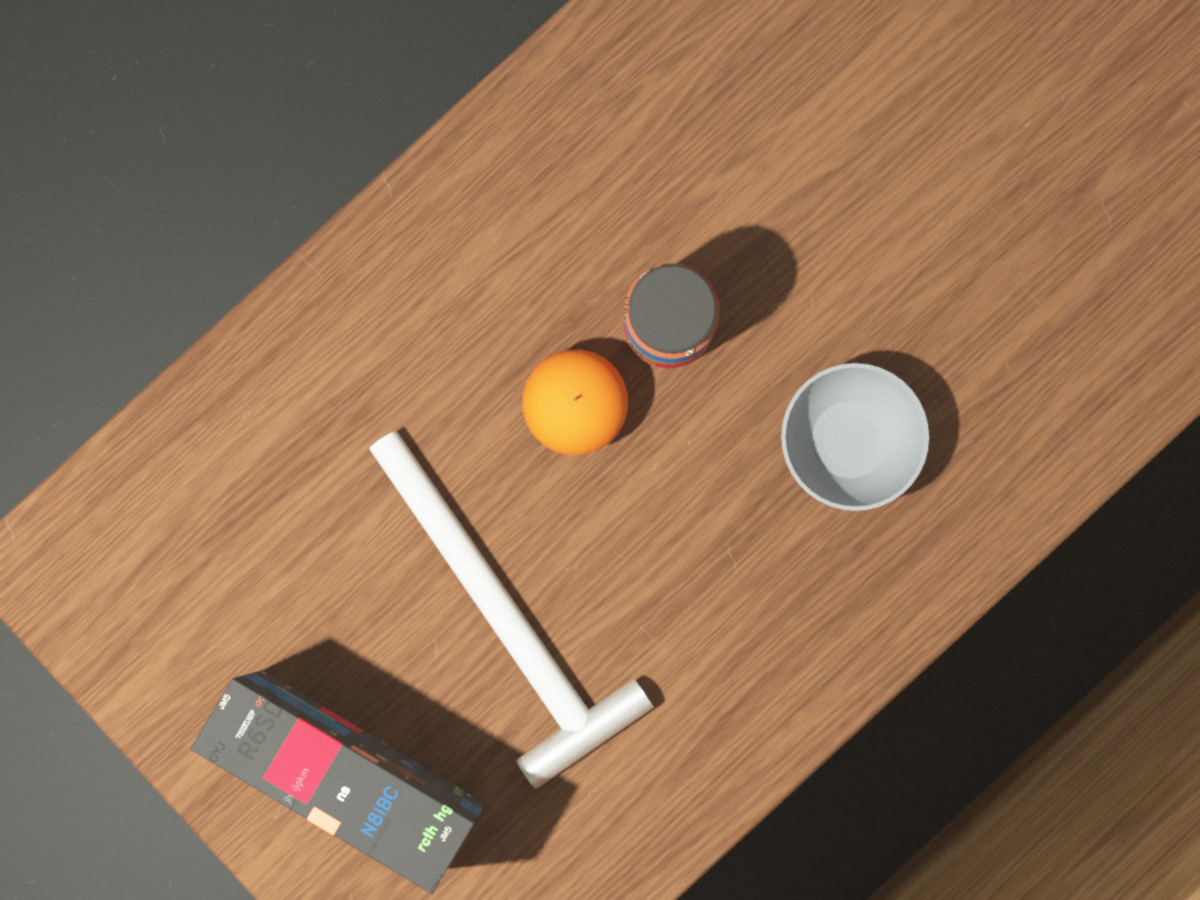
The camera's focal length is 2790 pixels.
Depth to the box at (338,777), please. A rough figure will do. 2.0m.
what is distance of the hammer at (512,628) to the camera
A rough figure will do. Approximately 2.1m.
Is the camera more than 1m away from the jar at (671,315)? Yes.
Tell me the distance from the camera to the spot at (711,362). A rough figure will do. 2.2m from the camera.
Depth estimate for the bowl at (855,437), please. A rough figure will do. Maybe 2.2m.
